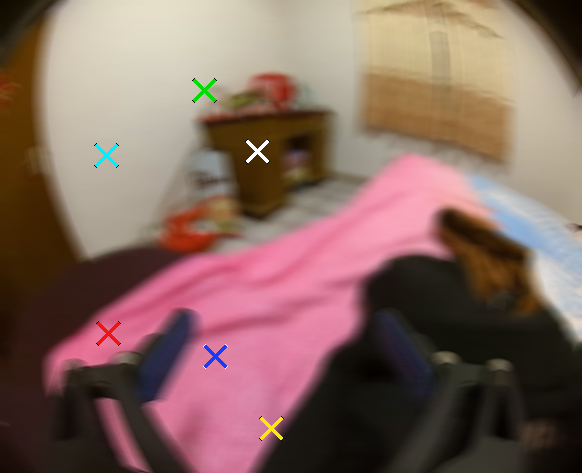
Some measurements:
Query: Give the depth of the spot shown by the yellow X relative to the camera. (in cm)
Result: 13
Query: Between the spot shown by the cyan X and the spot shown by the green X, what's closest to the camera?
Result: spot shown by the cyan X
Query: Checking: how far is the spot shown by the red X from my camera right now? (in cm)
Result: 20
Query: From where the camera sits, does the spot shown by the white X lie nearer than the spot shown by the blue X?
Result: no
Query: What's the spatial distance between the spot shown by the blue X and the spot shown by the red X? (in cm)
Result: 17
